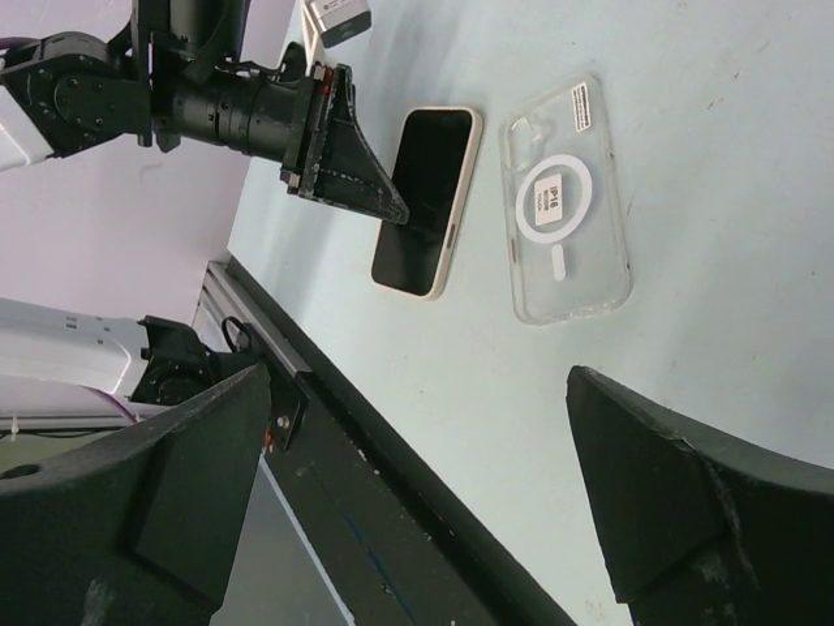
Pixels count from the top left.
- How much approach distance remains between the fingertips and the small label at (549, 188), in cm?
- Estimated 18.5cm.
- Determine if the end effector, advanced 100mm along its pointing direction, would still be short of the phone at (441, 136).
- Yes
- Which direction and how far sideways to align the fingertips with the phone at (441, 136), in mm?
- Best guess: 16mm right.
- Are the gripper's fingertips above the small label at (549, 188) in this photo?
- No.
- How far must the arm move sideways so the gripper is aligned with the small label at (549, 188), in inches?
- From here, 3.2in right.
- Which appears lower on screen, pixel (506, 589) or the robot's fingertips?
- Pixel (506, 589) is lower in the image.
